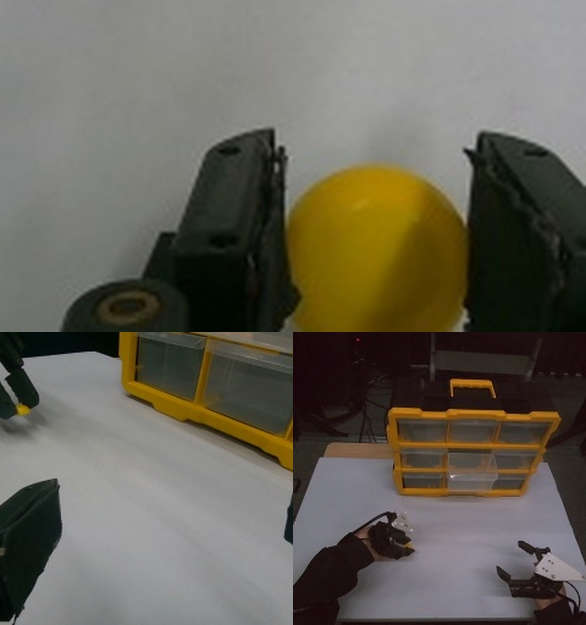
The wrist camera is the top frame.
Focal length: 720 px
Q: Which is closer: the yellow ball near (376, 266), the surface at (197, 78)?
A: The yellow ball near (376, 266) is nearer the lens.
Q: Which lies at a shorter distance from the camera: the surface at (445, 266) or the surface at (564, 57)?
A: That's the surface at (445, 266).
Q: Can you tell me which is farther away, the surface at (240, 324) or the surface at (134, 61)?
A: The farther one is the surface at (134, 61).
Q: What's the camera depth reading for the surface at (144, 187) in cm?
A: Around 13.6cm.
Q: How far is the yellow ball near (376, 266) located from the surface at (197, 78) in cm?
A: My estimate is 6.6cm.
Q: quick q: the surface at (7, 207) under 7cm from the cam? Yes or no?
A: no
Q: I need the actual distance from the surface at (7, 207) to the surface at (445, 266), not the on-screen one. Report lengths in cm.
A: It comes to 8.5cm.
